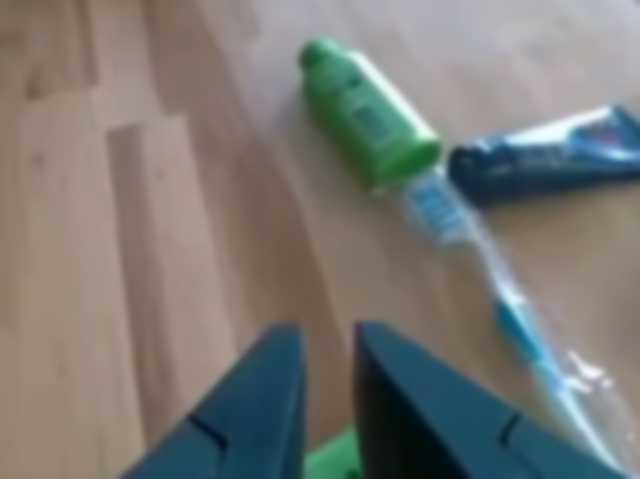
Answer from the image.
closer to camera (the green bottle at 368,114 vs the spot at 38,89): the green bottle at 368,114
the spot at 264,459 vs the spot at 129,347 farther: the spot at 129,347
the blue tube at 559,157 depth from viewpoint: 14 inches
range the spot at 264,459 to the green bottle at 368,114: 12 inches
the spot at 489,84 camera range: 16 inches
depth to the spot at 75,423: 12 inches
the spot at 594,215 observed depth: 14 inches
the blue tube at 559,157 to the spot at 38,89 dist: 11 inches
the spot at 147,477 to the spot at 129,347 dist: 10 inches
